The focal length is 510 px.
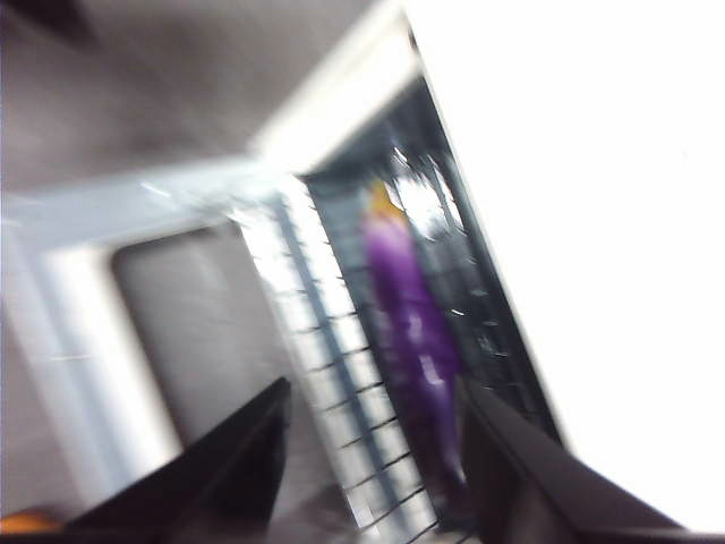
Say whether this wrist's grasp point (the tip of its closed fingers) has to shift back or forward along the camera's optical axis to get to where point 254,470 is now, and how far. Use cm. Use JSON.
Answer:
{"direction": "back", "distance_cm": 2.9}

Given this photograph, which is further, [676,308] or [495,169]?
[495,169]

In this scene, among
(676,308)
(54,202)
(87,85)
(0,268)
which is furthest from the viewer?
(87,85)

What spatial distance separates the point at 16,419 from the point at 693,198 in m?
0.33

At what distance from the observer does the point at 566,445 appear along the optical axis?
0.754 ft

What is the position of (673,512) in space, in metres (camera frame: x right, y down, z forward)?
(0.130, 0.104, 0.219)

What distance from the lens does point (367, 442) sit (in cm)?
36.4

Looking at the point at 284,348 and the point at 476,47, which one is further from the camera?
the point at 284,348

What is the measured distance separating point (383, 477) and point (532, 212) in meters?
0.23

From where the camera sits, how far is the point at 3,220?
0.932 feet

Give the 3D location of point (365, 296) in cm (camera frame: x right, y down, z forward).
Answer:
(-0.4, 1.7, 33.6)

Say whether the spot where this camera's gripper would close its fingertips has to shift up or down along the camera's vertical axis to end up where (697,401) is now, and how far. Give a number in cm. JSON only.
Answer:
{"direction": "down", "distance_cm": 2.2}

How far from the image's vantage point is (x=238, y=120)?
37.5 cm

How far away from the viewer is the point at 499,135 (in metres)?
0.22

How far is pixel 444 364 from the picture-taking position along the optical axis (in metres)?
0.31

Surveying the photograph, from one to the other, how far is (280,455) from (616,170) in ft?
0.53

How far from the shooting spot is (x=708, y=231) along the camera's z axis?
7.20 inches

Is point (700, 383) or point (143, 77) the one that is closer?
point (700, 383)

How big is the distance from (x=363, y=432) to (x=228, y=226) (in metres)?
0.17

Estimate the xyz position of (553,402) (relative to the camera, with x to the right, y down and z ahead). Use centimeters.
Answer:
(8.1, 5.9, 22.8)

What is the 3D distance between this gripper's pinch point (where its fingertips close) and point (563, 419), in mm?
138

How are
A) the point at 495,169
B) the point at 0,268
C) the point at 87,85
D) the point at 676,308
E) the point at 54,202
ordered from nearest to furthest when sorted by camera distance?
1. the point at 676,308
2. the point at 495,169
3. the point at 0,268
4. the point at 54,202
5. the point at 87,85

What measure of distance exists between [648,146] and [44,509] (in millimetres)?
332

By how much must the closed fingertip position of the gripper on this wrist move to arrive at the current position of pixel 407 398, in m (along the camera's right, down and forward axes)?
(0.022, 0.052, 0.201)

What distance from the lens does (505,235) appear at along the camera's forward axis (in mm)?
229

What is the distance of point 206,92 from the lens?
1.197 ft

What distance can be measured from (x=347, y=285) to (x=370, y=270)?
0.067 ft
